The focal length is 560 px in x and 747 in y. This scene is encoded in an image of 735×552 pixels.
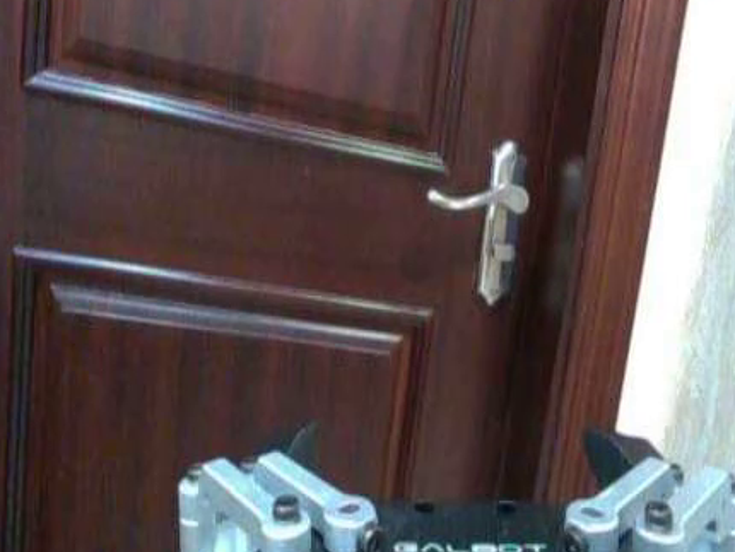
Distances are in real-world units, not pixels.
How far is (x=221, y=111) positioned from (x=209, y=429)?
0.265 m

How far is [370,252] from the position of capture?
2.102 ft

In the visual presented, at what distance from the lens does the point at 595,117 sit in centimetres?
56.0

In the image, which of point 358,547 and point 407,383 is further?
point 407,383

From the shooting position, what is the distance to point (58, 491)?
0.648 m

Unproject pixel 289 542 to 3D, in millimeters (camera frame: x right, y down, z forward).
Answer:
(-18, 48, 137)

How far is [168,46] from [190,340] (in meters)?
0.234

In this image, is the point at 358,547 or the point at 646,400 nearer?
the point at 358,547

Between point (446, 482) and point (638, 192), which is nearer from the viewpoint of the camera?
point (638, 192)

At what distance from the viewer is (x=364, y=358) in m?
0.660

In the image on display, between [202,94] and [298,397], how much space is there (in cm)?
27.0

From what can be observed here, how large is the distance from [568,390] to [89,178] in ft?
1.724

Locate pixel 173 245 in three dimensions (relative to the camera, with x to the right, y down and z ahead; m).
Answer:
(-0.203, -0.025, 0.619)

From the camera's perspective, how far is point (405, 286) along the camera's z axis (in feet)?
2.138

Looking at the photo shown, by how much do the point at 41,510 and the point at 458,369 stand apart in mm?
475

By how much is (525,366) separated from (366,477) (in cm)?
21.6

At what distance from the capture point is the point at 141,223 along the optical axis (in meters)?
0.612

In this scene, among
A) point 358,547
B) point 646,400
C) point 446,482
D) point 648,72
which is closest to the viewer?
point 358,547

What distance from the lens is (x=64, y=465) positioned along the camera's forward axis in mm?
644

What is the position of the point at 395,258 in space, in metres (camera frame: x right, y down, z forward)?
(0.035, -0.015, 0.645)

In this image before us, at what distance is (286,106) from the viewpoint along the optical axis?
0.611 meters

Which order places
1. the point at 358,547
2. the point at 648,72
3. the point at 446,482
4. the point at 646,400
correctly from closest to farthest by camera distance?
the point at 358,547 < the point at 648,72 < the point at 646,400 < the point at 446,482

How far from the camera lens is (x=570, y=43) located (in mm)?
610
